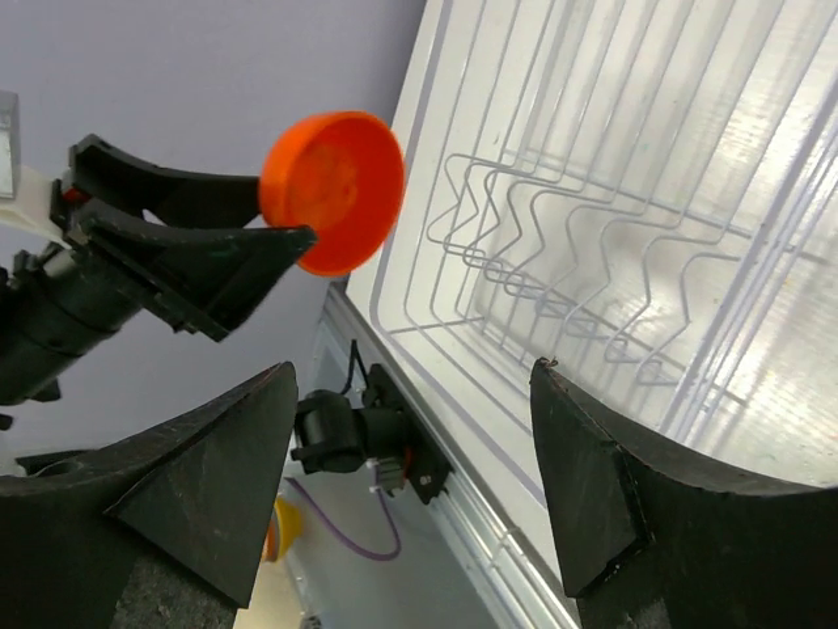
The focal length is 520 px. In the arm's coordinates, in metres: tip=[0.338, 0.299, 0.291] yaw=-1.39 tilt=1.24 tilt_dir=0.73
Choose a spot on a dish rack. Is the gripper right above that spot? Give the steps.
Dish rack: pixel (618, 212)
Where the gripper would land: (811, 360)
Gap right in the picture ≈ -0.126 m
Gap up in the picture ≈ 0.112 m
Picture right, in the arm's axes = (cos(yaw), sin(yaw)) = (cos(-1.39), sin(-1.39)) = (0.180, -0.984)
Picture up, in the arm's axes = (-sin(yaw), cos(yaw)) = (0.984, 0.180)
Move = gap right × picture right + gap up × picture up = -0.126 × (0.180, -0.984) + 0.112 × (0.984, 0.180) = (0.088, 0.144) m
Target = tip + move = (0.338, 0.299) + (0.088, 0.144) = (0.426, 0.443) m
Distance to move = √(0.088² + 0.144²) = 0.169 m
Lined up (within 0.02 m)? 0.169 ≥ 0.02, so no
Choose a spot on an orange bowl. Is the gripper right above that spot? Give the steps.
Orange bowl: pixel (333, 173)
Where the gripper would land: (811, 360)
Gap right in the picture ≈ -0.203 m
Gap up in the picture ≈ 0.128 m
Picture right, in the arm's axes = (cos(yaw), sin(yaw)) = (cos(-1.39), sin(-1.39)) = (0.180, -0.984)
Picture up, in the arm's axes = (-sin(yaw), cos(yaw)) = (0.984, 0.180)
Move = gap right × picture right + gap up × picture up = -0.203 × (0.180, -0.984) + 0.128 × (0.984, 0.180) = (0.089, 0.223) m
Target = tip + move = (0.338, 0.299) + (0.089, 0.223) = (0.427, 0.522) m
Distance to move = √(0.089² + 0.223²) = 0.240 m
Lined up (within 0.02 m)? 0.240 ≥ 0.02, so no
